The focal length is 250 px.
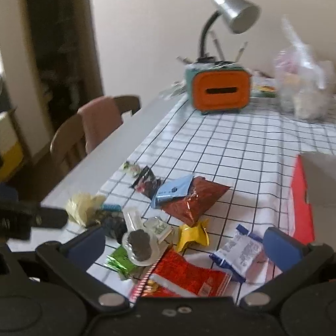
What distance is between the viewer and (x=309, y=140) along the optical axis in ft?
1.963

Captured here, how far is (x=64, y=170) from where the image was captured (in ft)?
2.418

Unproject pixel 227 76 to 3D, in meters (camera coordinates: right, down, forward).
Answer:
(0.175, -0.275, 0.694)

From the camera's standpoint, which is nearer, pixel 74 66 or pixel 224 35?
pixel 224 35

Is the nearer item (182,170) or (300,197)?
(300,197)

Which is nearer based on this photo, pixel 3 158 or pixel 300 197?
pixel 300 197

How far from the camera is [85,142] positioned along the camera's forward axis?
0.876 meters

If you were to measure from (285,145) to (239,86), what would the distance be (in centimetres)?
24.8

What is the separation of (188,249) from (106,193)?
221 millimetres

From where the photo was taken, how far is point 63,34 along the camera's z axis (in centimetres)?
273.1

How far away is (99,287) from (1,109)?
2.172 meters

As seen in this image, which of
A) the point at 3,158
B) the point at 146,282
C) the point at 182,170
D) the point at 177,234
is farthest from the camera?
the point at 3,158

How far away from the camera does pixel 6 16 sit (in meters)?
1.419

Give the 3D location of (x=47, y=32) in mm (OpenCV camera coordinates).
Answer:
(-1664, -1818, 2696)

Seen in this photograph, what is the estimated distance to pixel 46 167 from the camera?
6.762ft

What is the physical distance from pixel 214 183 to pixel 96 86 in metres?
2.775

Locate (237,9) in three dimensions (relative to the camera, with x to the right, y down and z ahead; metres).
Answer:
(0.221, -0.528, 0.675)

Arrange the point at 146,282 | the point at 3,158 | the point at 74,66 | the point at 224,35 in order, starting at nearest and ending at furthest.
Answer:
the point at 146,282, the point at 224,35, the point at 3,158, the point at 74,66

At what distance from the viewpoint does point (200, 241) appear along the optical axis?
13.94 inches

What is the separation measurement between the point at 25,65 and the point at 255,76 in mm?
1903

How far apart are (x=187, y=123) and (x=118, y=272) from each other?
0.508 m

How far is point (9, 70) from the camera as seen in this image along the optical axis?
1.639 m

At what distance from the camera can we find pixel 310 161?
1.197 feet
